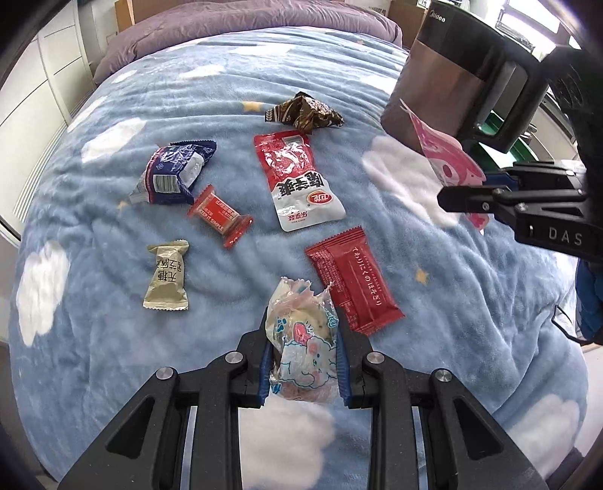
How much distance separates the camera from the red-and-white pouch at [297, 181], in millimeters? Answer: roughly 220 mm
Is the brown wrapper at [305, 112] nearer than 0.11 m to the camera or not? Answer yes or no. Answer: no
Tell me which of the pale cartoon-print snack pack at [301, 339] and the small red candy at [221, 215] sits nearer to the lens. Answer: the pale cartoon-print snack pack
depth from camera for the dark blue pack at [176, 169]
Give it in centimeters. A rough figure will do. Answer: roughly 19 cm
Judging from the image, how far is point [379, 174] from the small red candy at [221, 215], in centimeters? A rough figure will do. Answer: roughly 18 cm
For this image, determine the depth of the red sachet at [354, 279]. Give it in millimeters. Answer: roughly 185 mm
